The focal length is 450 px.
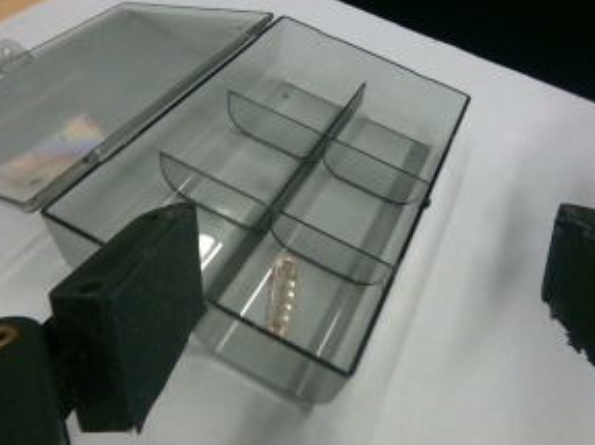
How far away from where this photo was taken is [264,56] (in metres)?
0.27

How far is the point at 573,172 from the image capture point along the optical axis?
0.29 meters

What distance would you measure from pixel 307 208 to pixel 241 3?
217mm

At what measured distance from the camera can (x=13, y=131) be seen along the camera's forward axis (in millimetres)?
247

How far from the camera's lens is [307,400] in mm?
178

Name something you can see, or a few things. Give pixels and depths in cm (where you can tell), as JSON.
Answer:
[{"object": "clear compartment box", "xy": [307, 172]}, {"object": "small pearly beaded strip", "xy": [282, 294], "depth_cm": 20.9}]

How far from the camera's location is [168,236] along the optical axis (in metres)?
0.08

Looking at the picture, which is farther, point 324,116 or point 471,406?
point 324,116

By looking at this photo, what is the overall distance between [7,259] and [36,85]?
119mm

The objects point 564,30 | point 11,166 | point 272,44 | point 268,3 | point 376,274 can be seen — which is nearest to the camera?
point 376,274

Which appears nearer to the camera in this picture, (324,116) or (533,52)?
(324,116)

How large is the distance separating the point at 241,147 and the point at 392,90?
0.10 metres

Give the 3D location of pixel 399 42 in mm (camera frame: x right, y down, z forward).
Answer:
(85, -150, 365)

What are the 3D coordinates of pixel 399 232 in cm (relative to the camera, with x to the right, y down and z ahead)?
(5.3, 0.5, 23.0)

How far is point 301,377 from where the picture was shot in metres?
0.16

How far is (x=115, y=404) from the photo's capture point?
0.07 metres

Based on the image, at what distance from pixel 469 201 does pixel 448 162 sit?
0.107 feet

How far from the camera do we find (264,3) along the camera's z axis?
1.216ft
